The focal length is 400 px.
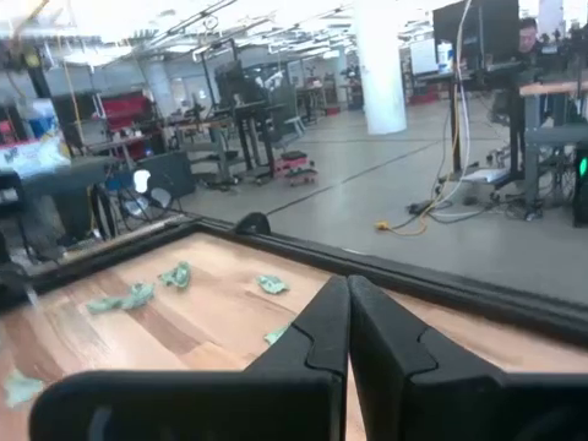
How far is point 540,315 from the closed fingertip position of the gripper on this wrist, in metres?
0.330

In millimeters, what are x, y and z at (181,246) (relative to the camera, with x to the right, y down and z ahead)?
(-213, 50, 762)

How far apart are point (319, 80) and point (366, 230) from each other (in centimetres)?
247.9

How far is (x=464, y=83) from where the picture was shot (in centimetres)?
308.1

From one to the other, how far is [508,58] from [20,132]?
308.3 centimetres

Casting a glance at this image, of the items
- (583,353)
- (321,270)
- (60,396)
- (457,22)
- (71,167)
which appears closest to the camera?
(60,396)

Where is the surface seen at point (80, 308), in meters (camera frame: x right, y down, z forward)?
(-0.314, 0.129, 0.590)

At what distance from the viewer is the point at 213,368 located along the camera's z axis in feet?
1.304

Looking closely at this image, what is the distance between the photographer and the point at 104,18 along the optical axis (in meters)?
4.340

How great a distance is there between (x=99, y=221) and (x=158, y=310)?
53.30 inches

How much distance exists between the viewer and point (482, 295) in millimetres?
398

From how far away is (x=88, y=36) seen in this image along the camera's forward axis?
434.3cm

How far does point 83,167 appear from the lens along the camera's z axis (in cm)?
118.7

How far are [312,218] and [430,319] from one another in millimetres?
3168

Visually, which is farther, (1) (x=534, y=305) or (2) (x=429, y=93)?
(2) (x=429, y=93)

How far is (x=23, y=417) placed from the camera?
38.1cm

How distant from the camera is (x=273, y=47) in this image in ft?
15.274

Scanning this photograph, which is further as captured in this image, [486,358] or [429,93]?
[429,93]

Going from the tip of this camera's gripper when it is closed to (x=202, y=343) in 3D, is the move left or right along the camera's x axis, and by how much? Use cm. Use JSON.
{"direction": "left", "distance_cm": 11.6}

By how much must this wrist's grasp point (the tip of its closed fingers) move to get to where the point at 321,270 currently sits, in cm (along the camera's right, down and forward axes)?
(2.4, 5.1, 44.9)

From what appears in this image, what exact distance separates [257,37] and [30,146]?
3951mm

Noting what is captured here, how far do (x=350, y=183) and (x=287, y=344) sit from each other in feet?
14.212

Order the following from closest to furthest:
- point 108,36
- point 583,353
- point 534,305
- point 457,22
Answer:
point 583,353 < point 534,305 < point 457,22 < point 108,36

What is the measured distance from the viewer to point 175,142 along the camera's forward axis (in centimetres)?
475.5

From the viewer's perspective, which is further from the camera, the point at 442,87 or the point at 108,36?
the point at 108,36

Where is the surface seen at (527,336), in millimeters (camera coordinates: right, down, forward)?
(214, 106, 352)

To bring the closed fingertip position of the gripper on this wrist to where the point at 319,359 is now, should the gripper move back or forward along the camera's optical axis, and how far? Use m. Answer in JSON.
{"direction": "back", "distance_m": 0.047}
